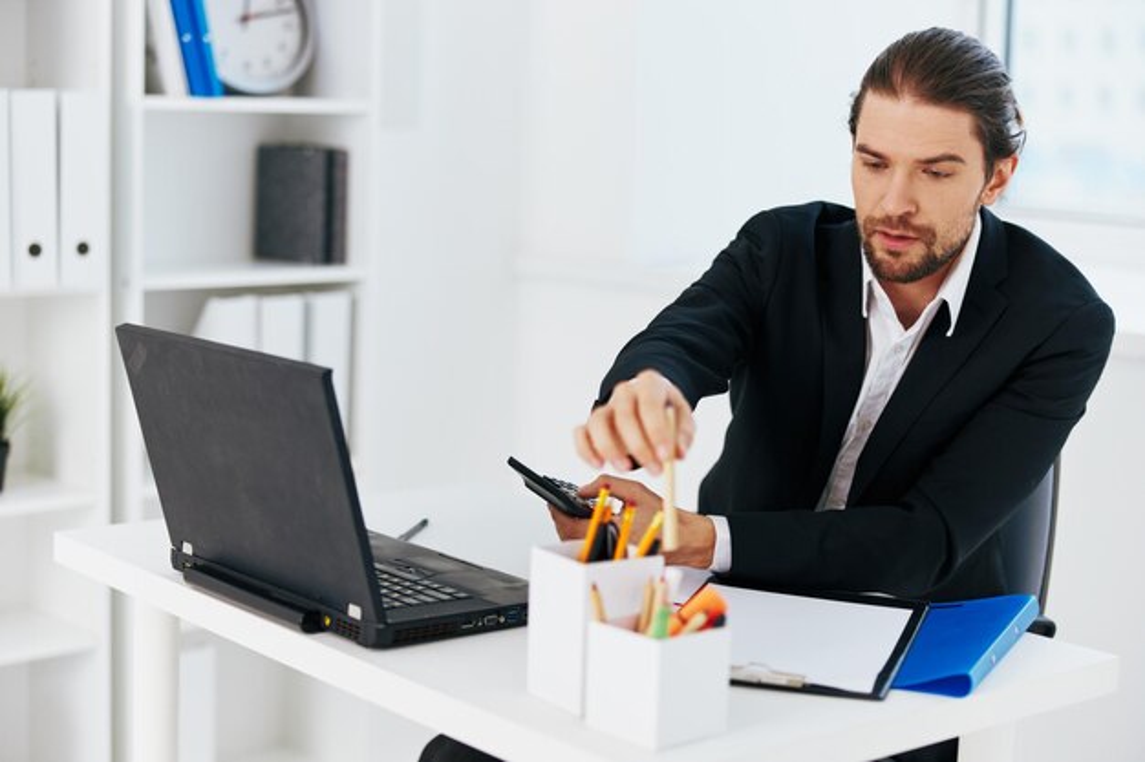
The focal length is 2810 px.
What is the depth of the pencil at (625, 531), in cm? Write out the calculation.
Edge pixels: (629, 503), (620, 560)
Real span parallel to the image plane ~ 5.2 cm
Span in the image = sqrt((629 - 620)**2 + (560 - 503)**2) = 58 px
Depth = focal length * real span / span in the image = 2810 * 5.2 / 58 = 251.9 cm
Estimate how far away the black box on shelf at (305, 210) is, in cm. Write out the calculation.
Edge pixels: (301, 143), (301, 264)
Real span parallel to the image plane ~ 19.0 cm
Span in the image = 264 - 143 = 121 px
Depth = focal length * real span / span in the image = 2810 * 19.0 / 121 = 441.2 cm
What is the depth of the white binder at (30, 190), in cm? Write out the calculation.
Edge pixels: (32, 89), (35, 289)
Real span parallel to the image plane ~ 28.2 cm
Span in the image = sqrt((35 - 32)**2 + (289 - 89)**2) = 200 px
Depth = focal length * real span / span in the image = 2810 * 28.2 / 200 = 396.2 cm
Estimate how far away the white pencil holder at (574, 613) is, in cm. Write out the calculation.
Edge pixels: (577, 541), (578, 717)
Real span parallel to the image plane ~ 15.7 cm
Span in the image = sqrt((578 - 577)**2 + (717 - 541)**2) = 176 px
Depth = focal length * real span / span in the image = 2810 * 15.7 / 176 = 250.7 cm
